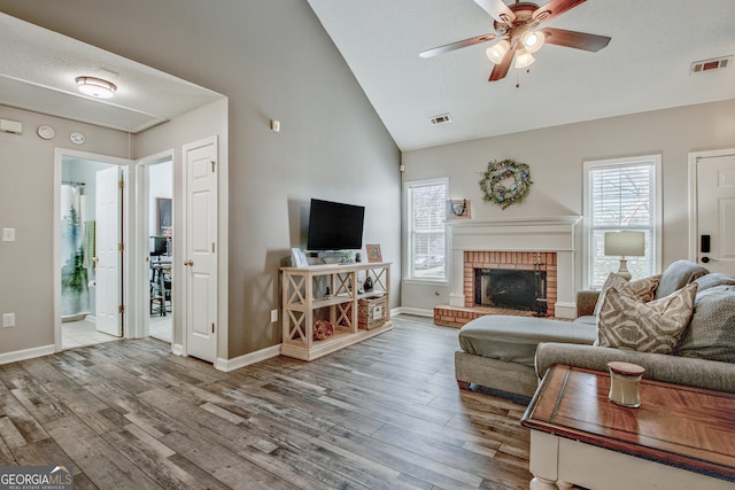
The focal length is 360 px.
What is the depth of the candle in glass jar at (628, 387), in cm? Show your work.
Edges: (626, 362), (626, 407)
Physical size ≈ 16.7 cm
Size in pixels = 407 - 362 = 45 px
Distance = focal length × physical size / size in pixels = 360 × 16.7 / 45 = 133.6 cm
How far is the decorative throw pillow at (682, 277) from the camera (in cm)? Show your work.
Edges: (655, 298), (707, 269)
Physical size ≈ 41.8 cm
Size in pixels = √((707 - 655)² + (298 - 269)²) = 60 px
Distance = focal length × physical size / size in pixels = 360 × 41.8 / 60 = 250.8 cm
